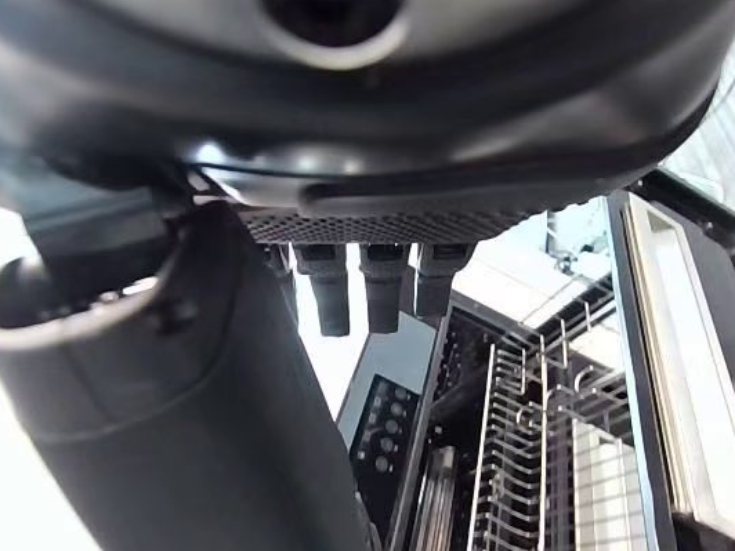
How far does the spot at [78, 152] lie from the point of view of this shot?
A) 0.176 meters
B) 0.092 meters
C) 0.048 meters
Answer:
C
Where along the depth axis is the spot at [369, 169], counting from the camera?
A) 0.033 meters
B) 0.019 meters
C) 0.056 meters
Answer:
C
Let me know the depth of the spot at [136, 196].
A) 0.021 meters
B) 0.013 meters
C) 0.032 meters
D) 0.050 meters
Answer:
D
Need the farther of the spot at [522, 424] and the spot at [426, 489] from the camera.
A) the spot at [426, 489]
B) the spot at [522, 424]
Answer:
B
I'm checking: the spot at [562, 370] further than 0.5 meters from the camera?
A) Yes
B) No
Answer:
A
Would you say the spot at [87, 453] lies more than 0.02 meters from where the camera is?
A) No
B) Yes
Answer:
B
